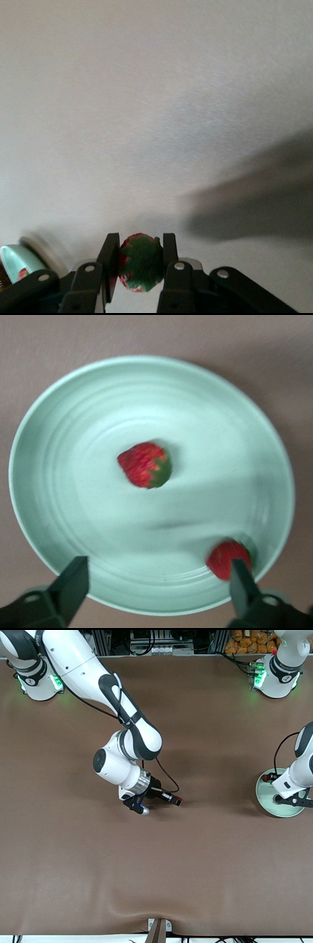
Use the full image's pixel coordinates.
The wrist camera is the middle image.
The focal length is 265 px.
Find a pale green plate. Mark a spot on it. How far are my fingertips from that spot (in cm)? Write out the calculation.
Where the fingertips would meet: at (159, 575), depth ≈ 16.4 cm
Pale green plate: at (45, 534), depth ≈ 21.2 cm
Ahead = object depth − fingertip depth = 21.2 − 16.4 = 4.8 cm
Right of the fingertips ≈ -9.5 cm
Down from the fingertips ≈ -1.5 cm
Straight-line distance = √(ahead² + right² + down²) = √(4.8² + (-9.5)² + (-1.5)²) = 10.7 cm
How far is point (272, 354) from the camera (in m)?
0.165
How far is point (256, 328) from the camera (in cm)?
16.1
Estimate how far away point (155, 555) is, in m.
0.225
